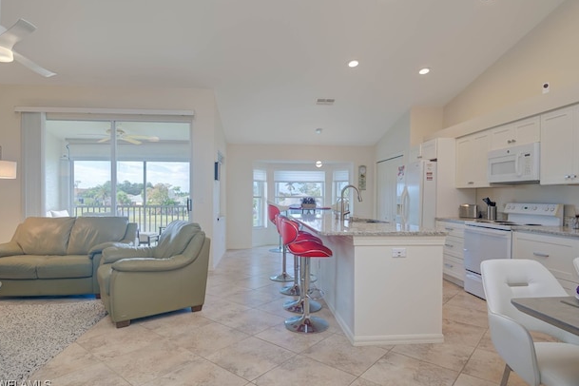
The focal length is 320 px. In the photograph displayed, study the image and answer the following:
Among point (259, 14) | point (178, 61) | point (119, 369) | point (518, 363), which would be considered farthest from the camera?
point (178, 61)

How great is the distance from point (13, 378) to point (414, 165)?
17.3ft

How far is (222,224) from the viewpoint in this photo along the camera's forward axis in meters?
6.26

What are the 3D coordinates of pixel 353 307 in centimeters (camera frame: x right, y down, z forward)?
(53, 95, 261)

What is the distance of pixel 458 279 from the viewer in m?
4.37

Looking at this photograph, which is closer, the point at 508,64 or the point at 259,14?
the point at 259,14

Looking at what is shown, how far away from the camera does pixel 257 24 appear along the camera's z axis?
143 inches

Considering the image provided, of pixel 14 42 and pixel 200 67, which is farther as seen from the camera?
pixel 200 67

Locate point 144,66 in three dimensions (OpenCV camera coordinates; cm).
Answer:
(-196, -173, 429)

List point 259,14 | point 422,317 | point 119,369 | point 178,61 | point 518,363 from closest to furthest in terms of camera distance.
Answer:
1. point 518,363
2. point 119,369
3. point 422,317
4. point 259,14
5. point 178,61

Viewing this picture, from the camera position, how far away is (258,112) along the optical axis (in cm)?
572

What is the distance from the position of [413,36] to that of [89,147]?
196 inches

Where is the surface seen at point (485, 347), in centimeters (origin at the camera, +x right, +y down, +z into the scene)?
(159, 125, 256)

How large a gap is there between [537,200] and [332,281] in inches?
113

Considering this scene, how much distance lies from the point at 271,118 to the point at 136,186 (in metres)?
2.65

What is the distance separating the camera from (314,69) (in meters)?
4.50

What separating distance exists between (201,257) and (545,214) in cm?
400

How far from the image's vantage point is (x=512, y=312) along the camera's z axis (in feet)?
5.77

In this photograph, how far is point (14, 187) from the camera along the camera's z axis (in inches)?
186

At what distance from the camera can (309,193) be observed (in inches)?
327

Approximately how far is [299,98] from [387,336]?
153 inches

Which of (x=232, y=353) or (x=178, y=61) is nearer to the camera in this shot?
(x=232, y=353)

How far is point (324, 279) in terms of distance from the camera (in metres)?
3.80
